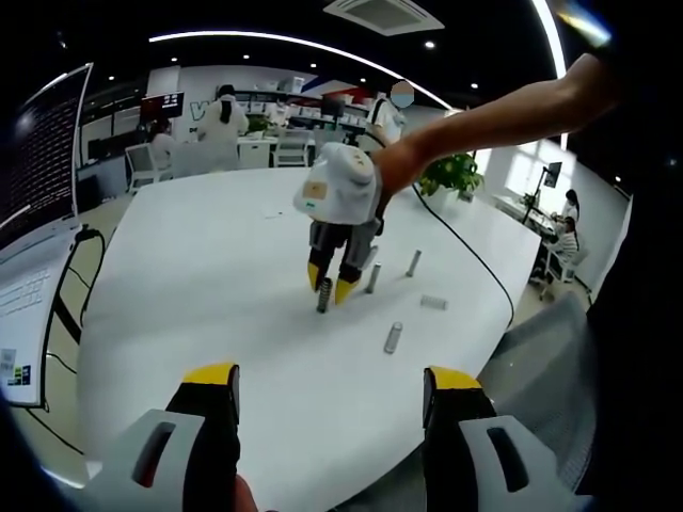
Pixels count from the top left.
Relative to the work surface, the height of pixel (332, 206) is 18 centimetres.
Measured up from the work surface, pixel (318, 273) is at 6 centimetres.
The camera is 24 centimetres above the work surface.
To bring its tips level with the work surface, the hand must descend 13 centimetres.
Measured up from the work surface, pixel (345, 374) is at 0 centimetres.
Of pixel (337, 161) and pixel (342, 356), pixel (337, 161) is higher.
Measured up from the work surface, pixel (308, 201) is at 18 centimetres.
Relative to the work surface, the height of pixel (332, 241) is 11 centimetres.
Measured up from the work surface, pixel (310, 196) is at 18 centimetres.
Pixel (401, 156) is 23 centimetres above the work surface.
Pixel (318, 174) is 20 centimetres above the work surface.
